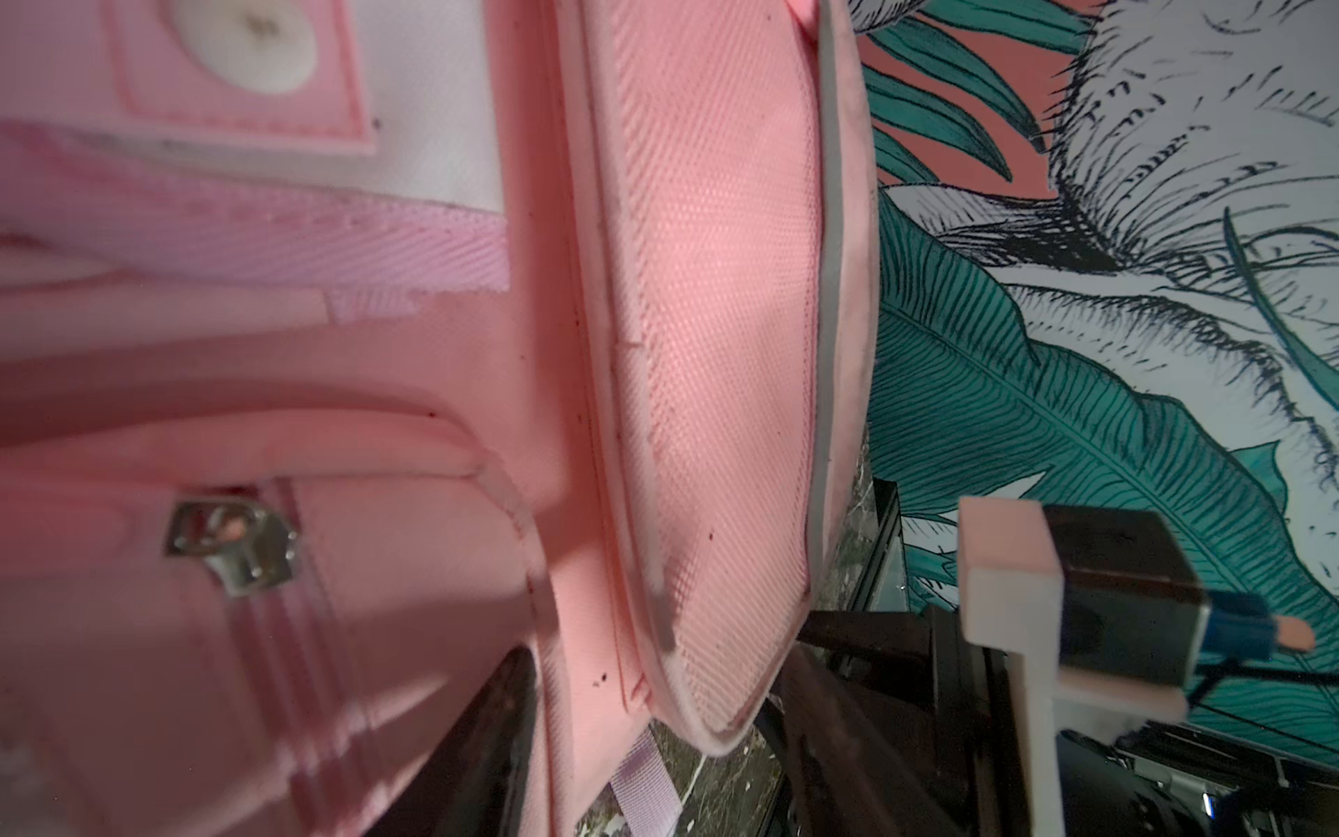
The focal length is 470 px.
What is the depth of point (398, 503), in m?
0.075
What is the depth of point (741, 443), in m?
0.125
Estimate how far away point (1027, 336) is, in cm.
48.6
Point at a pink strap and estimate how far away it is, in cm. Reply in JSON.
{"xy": [644, 789], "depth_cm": 24.9}
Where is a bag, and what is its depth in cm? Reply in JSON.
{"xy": [439, 277], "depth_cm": 7.4}
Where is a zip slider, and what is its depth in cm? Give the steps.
Position in the image: (230, 533)
Opposite edges: (227, 593), (236, 495)
Span in pixels = √((236 − 227)² + (593 − 495)²) = 98 px
Physical span ≈ 1.3 cm
Depth = focal length × physical span ÷ span in pixels = 470 × 1.3 ÷ 98 = 6.2 cm
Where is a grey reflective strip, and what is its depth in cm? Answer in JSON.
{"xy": [830, 259], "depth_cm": 15.4}
